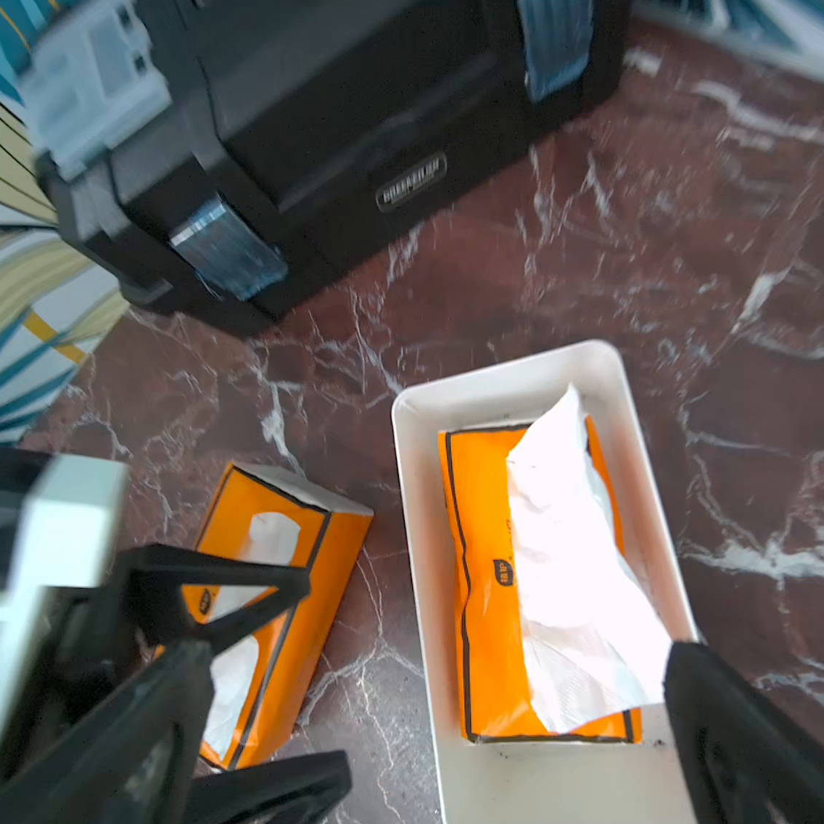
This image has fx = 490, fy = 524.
is the black toolbox at x=349, y=112 farther than 67 centimetres from the gripper fingertips, measured straight-line?
Answer: no
Determine whether the gripper lies to the right or left of the white tissue in image coordinates.
Answer: left
Would the gripper fingertips overshoot the white tissue given a forward move of 17 centimetres?
Answer: yes
If the robot picked up the black toolbox at x=349, y=112, which way would it have to carry it in the image to reach the white tissue, down or up?
Answer: down
